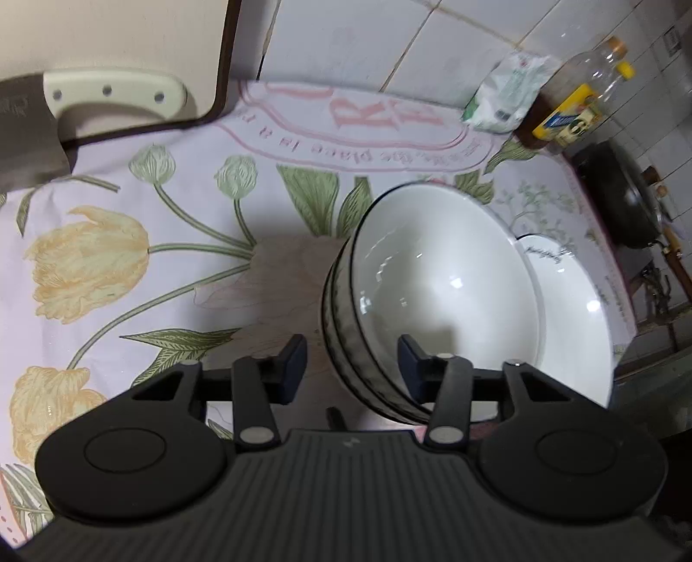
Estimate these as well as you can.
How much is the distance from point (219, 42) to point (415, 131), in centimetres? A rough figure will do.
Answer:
About 23 cm
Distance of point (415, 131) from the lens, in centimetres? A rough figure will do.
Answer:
About 34 cm
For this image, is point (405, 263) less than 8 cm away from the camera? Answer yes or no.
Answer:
No
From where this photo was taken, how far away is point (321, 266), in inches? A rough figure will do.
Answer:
About 9 in
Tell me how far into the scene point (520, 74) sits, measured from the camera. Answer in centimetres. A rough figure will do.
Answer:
About 31 cm
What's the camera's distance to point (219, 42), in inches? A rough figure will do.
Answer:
About 7 in
